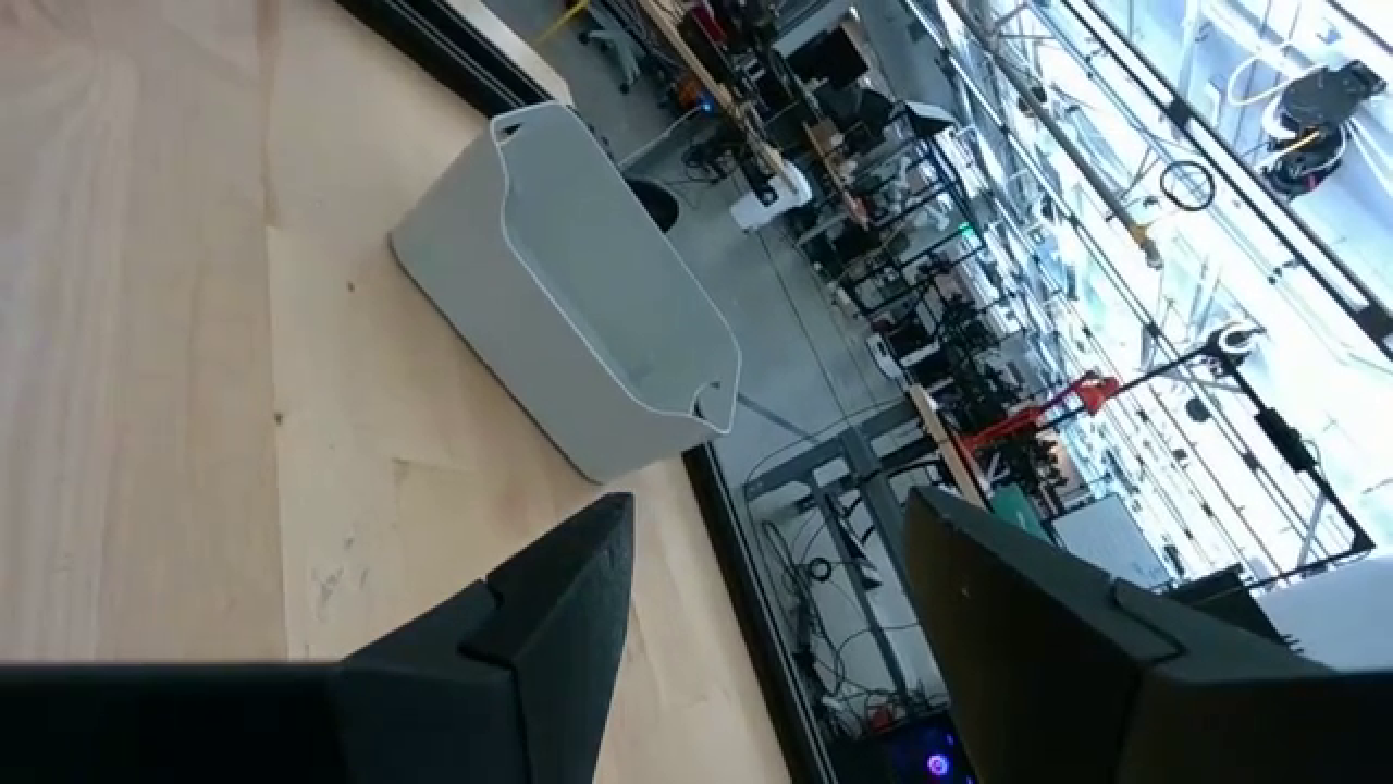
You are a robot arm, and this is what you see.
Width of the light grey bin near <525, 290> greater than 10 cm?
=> Yes
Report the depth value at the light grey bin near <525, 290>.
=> Its depth is about 33.7 cm.
